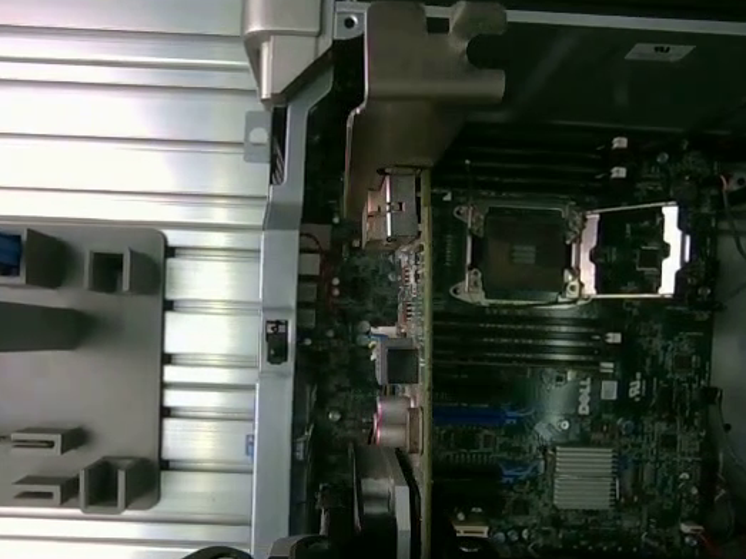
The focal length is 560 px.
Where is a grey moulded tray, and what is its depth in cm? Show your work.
Location: (42, 414)
Opposite edges: (25, 505), (32, 225)
Span in pixels = √((32 − 25)² + (505 − 225)²) = 280 px
True span ≈ 19.4 cm
Depth = focal length × true span / span in pixels = 560 × 19.4 / 280 = 38.8 cm
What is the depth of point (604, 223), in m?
0.40
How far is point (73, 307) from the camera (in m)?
0.41
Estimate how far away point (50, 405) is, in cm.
41.2
